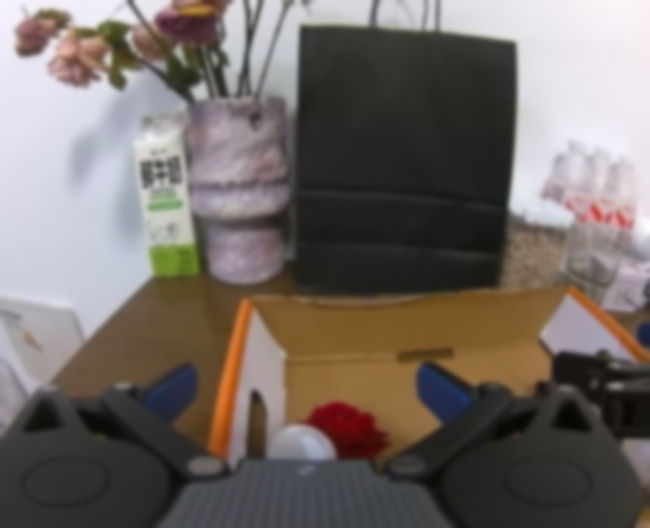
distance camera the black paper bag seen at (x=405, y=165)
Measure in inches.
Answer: 14.6 inches
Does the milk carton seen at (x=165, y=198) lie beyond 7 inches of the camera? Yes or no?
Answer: Yes
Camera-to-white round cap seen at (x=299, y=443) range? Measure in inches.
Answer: 7.1 inches
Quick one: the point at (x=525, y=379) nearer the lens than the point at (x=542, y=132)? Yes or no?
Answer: Yes
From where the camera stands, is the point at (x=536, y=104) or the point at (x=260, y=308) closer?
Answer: The point at (x=260, y=308)
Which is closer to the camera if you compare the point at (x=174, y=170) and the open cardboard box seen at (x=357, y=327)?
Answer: The open cardboard box seen at (x=357, y=327)
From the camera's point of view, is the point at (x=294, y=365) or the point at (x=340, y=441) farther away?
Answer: The point at (x=294, y=365)
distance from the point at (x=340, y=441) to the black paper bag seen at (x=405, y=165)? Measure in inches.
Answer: 11.6 inches
